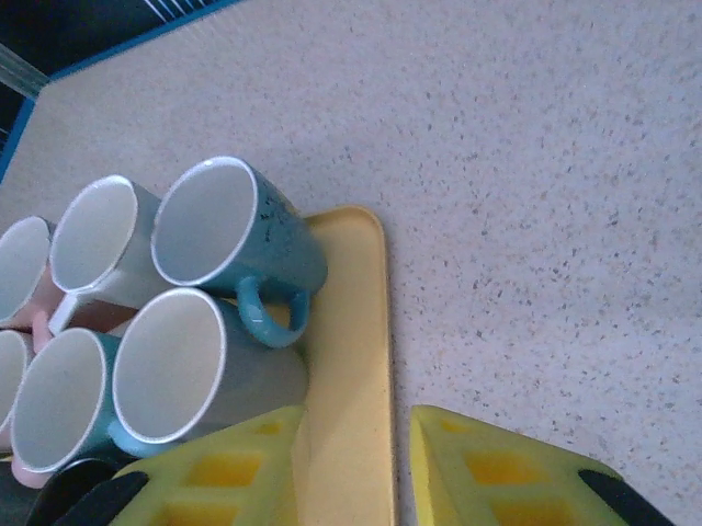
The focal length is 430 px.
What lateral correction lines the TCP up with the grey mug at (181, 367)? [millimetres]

109 mm left, more or less.

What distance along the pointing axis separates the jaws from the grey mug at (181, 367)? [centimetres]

Around 14 cm forward.

